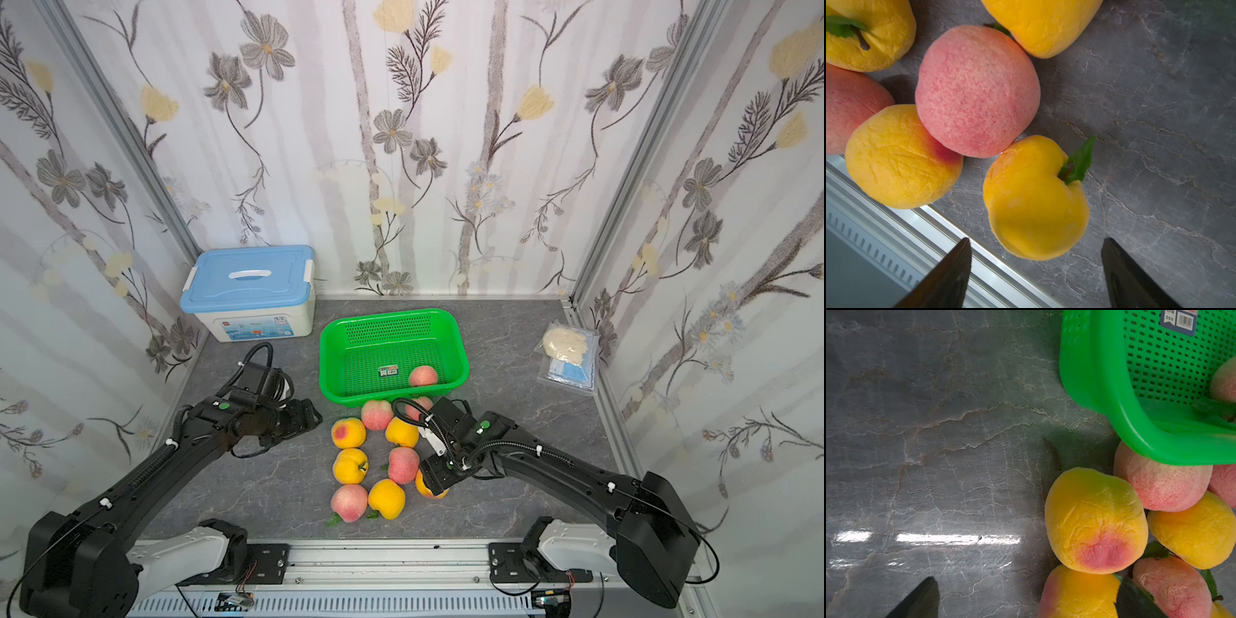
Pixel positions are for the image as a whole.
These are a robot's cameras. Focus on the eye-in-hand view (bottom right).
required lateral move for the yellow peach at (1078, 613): right
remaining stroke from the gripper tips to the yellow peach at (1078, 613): 4 centimetres
